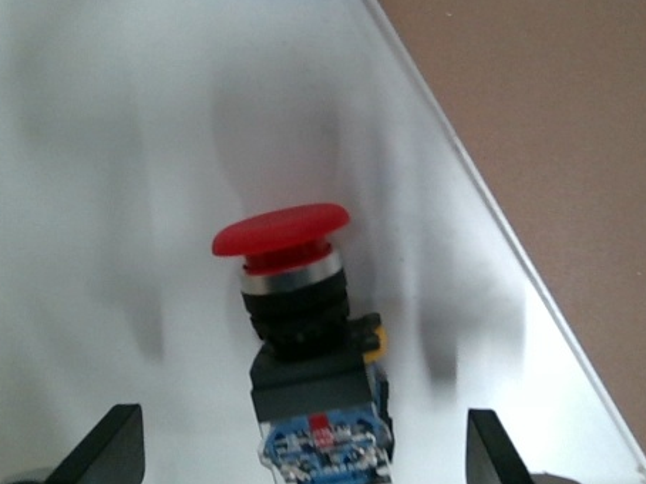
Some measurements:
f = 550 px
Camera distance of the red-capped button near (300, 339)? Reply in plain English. About 0.151 m.
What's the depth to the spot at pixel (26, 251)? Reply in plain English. Roughly 0.187 m.
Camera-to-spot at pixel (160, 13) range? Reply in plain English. Close to 0.165 m.
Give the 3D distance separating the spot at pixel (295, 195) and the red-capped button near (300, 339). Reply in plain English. It's about 0.044 m.
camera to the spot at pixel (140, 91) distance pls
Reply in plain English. 0.171 m from the camera.
